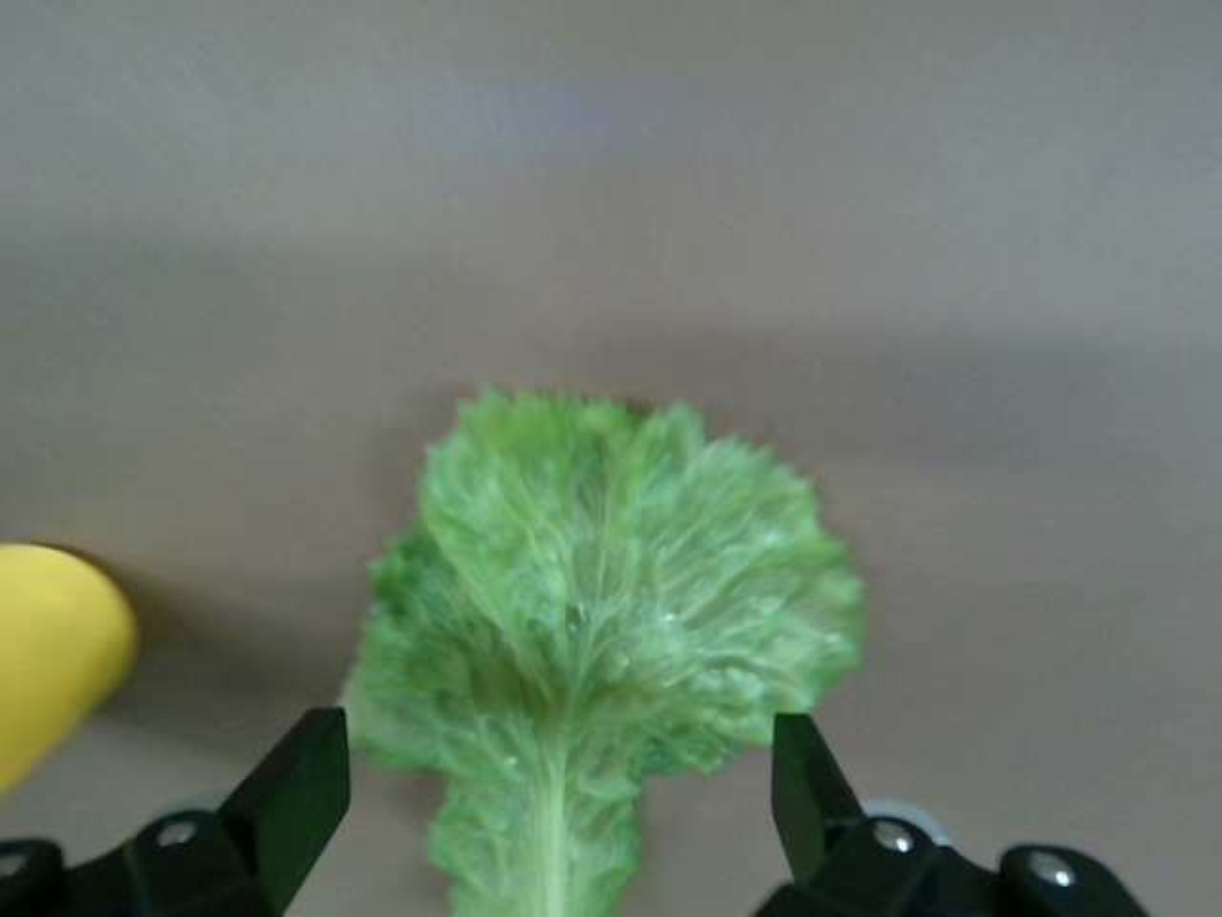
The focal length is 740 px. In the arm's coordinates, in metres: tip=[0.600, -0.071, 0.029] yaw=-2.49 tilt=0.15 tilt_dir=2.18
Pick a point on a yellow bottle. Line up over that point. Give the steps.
Yellow bottle: pixel (65, 619)
Spot straight below the gripper: (569, 703)
Offset right in the picture ~ -0.118 m
Offset up in the picture ~ 0.020 m
Picture right, in the arm's axes = (cos(yaw), sin(yaw)) = (cos(-2.49), sin(-2.49)) = (-0.795, -0.606)
Picture up, in the arm's axes = (-sin(yaw), cos(yaw)) = (0.606, -0.795)
Move = offset right * picture right + offset up * picture up = -0.118 * (-0.795, -0.606) + 0.020 * (0.606, -0.795) = (0.106, 0.056) m
New position = tip + move = (0.600, -0.071) + (0.106, 0.056) = (0.706, -0.015) m
Length of the move = sqrt(0.106**2 + 0.056**2) = 0.120 m
Lined up before moving (within 0.02 m)? 0.120 >= 0.02, so no
